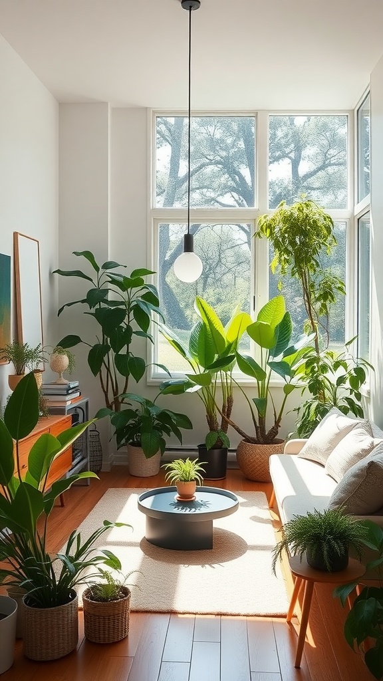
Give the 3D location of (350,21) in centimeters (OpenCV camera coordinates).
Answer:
(103, -206, 411)

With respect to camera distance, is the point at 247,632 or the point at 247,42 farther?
the point at 247,42

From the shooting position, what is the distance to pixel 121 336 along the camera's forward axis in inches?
212

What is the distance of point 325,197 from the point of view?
5.98 m

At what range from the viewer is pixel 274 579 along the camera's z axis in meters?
3.36

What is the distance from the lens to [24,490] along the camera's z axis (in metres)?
2.44

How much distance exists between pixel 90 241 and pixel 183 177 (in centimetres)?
108

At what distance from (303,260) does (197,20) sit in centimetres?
196

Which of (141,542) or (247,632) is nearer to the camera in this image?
(247,632)

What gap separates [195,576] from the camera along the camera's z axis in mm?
3357

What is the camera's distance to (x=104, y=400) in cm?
595

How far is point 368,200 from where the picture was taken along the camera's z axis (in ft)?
17.1

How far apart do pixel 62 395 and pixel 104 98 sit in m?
2.73

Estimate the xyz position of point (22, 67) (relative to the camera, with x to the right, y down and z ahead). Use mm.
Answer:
(-1275, -2056, 4801)

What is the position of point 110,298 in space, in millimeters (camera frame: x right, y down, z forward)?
(-758, -390, 5980)

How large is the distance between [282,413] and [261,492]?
100 cm

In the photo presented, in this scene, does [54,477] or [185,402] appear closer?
[54,477]

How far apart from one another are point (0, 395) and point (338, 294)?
3.20 m

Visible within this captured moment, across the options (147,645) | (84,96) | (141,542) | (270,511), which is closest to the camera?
(147,645)

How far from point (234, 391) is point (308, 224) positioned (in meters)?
1.77

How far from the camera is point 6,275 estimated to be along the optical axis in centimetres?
444

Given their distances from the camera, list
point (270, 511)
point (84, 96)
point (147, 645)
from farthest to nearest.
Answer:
point (84, 96), point (270, 511), point (147, 645)

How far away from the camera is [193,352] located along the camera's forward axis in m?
5.56
